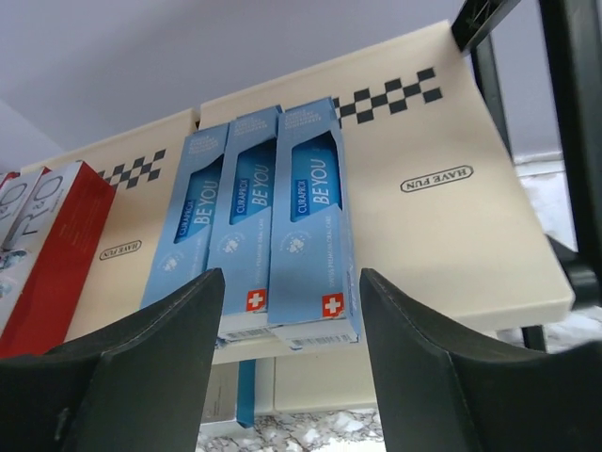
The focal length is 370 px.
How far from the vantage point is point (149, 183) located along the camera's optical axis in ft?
1.051

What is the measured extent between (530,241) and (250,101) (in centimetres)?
25.1

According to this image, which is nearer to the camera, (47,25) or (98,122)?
(47,25)

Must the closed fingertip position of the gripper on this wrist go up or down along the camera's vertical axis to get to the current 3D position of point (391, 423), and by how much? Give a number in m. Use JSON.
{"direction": "down", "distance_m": 0.038}

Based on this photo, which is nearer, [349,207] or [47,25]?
[349,207]

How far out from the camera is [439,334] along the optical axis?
0.261 ft

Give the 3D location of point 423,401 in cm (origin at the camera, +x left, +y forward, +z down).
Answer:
(-2.5, 7.7, 3.6)

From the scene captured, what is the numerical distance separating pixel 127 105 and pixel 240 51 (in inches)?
7.20

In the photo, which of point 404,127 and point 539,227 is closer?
point 539,227

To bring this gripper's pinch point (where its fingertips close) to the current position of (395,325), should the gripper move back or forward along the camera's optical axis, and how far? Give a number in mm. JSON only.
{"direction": "back", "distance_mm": 50}

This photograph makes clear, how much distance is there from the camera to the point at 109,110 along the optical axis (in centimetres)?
49.6

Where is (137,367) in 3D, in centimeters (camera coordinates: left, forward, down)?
(3.8, 8.3, 3.1)

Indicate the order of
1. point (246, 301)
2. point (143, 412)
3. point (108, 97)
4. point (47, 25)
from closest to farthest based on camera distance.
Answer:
point (143, 412), point (246, 301), point (47, 25), point (108, 97)

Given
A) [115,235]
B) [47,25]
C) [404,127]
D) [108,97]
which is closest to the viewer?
[404,127]

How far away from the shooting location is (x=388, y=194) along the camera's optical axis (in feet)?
0.738

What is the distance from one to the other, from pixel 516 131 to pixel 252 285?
42.0cm

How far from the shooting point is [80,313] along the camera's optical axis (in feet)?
0.852

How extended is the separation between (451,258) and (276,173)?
109 millimetres

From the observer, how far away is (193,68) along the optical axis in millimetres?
438

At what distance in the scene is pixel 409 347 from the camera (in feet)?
0.284

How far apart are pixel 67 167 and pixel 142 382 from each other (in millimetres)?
285

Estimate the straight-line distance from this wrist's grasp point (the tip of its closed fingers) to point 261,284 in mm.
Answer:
33

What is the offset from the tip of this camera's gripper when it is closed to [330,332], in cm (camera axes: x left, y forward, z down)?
(-1.9, 2.0, 2.8)

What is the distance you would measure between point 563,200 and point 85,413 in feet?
1.631

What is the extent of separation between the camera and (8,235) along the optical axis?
0.276 meters

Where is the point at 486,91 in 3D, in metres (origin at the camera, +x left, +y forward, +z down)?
(-0.144, 0.286, -0.108)

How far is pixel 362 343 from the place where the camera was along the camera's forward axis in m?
0.184
